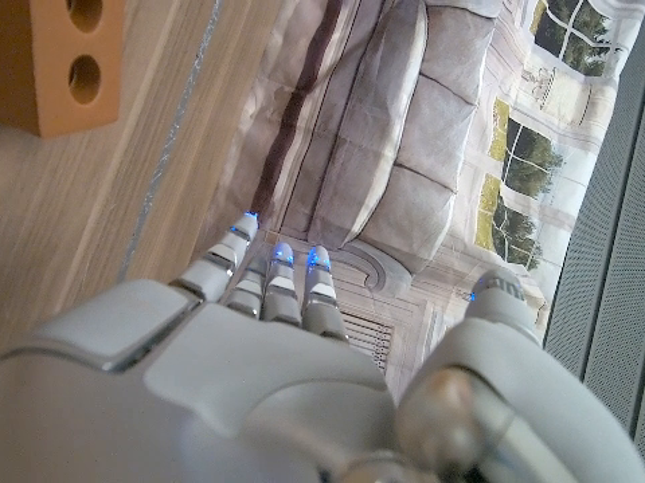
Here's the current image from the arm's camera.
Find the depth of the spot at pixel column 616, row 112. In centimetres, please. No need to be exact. 140 cm
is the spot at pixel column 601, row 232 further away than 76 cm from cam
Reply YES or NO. YES
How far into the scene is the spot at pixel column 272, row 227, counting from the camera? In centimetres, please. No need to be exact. 56 cm
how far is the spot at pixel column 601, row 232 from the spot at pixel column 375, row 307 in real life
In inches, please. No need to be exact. 51 in
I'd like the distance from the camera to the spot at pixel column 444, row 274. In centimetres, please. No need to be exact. 64 cm
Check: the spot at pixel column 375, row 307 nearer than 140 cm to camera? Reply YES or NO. YES
